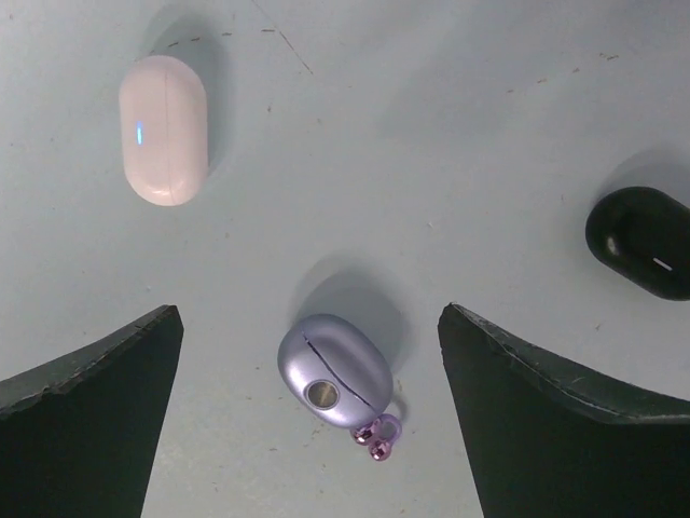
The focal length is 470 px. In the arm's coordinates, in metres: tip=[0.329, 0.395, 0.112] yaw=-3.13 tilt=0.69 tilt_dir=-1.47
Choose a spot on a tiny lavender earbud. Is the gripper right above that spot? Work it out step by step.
Tiny lavender earbud: at (376, 435)
Where the gripper would land: (322, 258)
Gap right in the image ≈ 0.031 m
Gap up in the image ≈ -0.098 m
Image right, in the arm's axes = (cos(yaw), sin(yaw)) = (cos(-3.13), sin(-3.13)) = (-1.000, -0.012)
Image up, in the arm's axes = (-sin(yaw), cos(yaw)) = (0.012, -1.000)
Move = gap right · image right + gap up · image up = 0.031 · (-1.000, -0.012) + (-0.098) · (0.012, -1.000) = (-0.032, 0.098) m
Target = tip + move = (0.329, 0.395) + (-0.032, 0.098) = (0.297, 0.493) m
Length of the move = √((-0.032)² + 0.098²) = 0.103 m
Lined up (within 0.02 m)? 0.103 ≥ 0.02, so no
